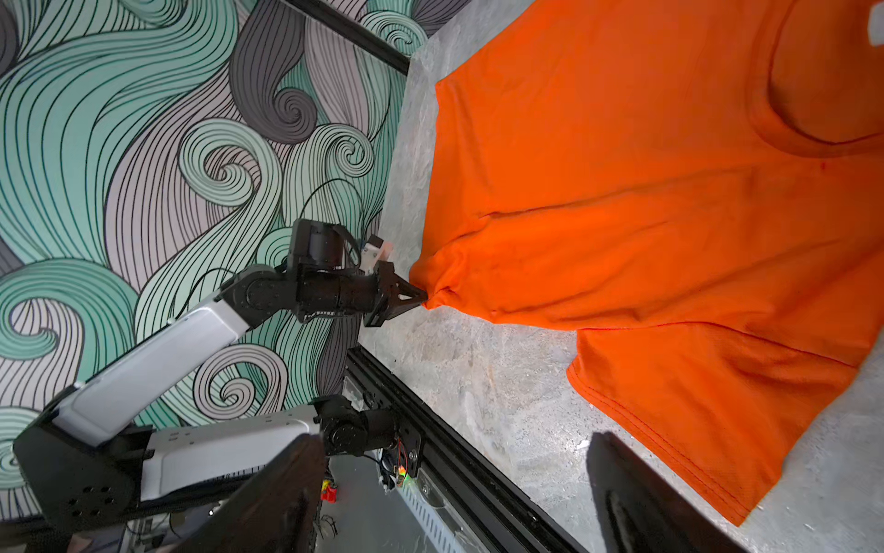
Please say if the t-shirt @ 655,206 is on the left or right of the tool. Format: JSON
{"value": "right"}

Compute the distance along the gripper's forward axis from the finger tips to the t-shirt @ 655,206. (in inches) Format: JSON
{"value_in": 8.3}

